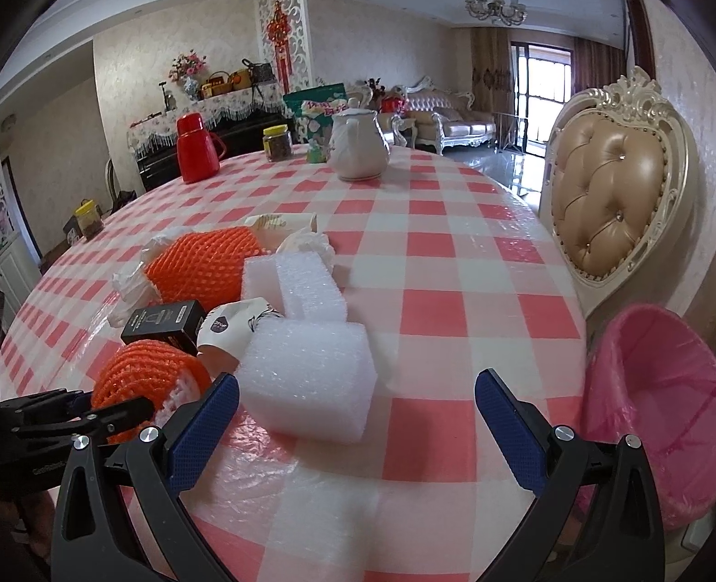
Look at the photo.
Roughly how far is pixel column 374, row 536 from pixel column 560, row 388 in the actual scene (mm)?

About 162 millimeters.

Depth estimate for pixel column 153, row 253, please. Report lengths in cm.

Approximately 23.9 centimeters.

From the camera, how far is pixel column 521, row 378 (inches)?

Close to 6.8 inches.

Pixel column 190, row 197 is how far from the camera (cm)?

It's roughly 63.4 centimeters from the lens.

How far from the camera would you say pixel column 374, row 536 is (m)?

Looks like 0.107 meters.

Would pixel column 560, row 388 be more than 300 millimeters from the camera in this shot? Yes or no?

no

